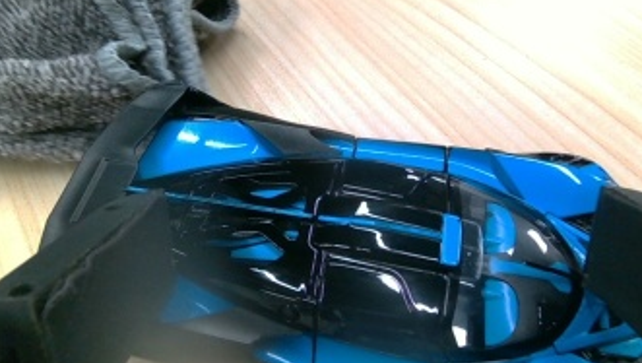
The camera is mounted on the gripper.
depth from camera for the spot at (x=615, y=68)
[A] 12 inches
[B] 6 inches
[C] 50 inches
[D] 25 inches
B

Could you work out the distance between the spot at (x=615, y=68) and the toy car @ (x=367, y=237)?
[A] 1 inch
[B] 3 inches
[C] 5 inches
C

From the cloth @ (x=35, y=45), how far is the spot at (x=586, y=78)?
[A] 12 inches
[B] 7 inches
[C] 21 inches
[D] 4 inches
B

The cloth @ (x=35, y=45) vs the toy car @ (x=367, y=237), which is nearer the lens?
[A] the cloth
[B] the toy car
B

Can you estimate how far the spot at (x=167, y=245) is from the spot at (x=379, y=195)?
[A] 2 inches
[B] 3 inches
A

